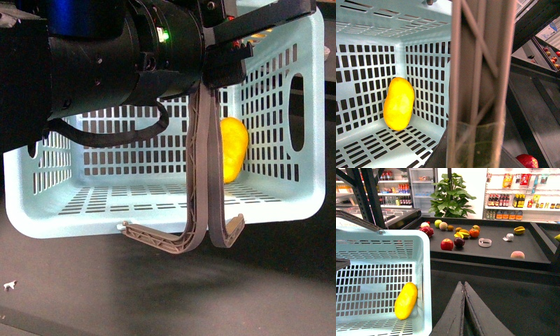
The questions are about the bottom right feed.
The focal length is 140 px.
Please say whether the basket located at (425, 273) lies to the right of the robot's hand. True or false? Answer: false
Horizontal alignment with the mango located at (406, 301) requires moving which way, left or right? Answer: left
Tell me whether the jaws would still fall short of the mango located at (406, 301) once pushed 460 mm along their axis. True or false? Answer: false
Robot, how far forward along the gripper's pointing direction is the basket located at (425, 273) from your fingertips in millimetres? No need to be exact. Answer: about 209 mm
